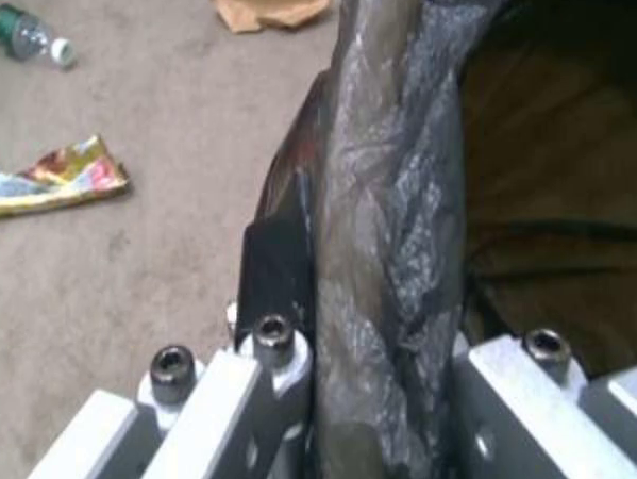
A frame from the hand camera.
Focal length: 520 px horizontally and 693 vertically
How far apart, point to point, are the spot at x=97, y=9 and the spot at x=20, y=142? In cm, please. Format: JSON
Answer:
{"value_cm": 31.8}
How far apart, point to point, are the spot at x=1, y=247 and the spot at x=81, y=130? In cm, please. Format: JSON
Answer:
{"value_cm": 18.7}
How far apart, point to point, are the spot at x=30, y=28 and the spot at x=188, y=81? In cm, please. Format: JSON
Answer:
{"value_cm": 29.7}
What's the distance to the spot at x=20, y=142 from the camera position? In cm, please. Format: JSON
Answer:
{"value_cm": 70.9}
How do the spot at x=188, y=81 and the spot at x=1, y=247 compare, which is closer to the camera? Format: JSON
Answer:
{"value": "spot at x=1, y=247"}
